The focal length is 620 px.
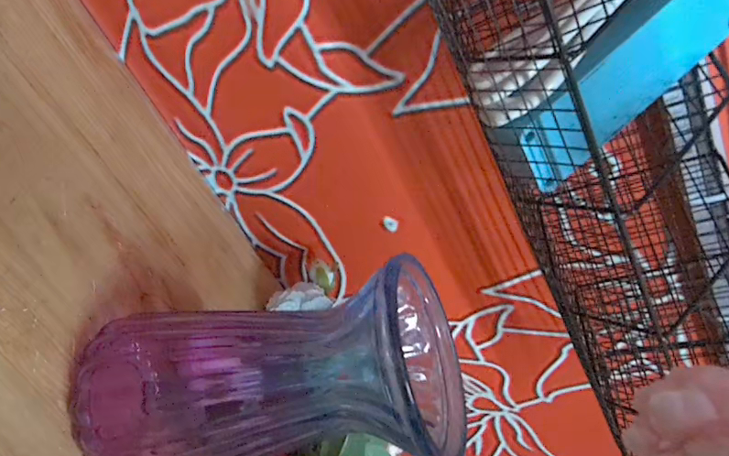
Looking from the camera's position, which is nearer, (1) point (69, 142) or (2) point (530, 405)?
(1) point (69, 142)

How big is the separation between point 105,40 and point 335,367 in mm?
342

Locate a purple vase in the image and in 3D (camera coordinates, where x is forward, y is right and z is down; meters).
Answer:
[264,374], at (0.337, -0.057, 0.073)

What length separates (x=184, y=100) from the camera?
55.8cm

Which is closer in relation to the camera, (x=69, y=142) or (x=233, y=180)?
(x=69, y=142)

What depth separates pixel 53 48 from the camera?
42.5cm

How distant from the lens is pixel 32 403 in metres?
0.34

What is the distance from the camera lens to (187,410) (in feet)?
1.12

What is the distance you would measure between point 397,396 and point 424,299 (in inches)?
3.23

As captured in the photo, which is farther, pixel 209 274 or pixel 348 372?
pixel 209 274

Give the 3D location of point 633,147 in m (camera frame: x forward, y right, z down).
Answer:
(0.567, 0.205, -0.064)

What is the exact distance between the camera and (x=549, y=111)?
39.3cm

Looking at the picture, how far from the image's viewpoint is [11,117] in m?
0.37

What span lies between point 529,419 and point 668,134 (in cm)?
43.7

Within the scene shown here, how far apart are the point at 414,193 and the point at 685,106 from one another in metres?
0.22

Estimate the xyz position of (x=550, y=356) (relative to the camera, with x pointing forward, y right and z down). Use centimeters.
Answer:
(78.3, 19.2, 13.0)

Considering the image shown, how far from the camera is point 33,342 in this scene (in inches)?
13.89

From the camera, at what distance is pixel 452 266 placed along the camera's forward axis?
69.7 centimetres
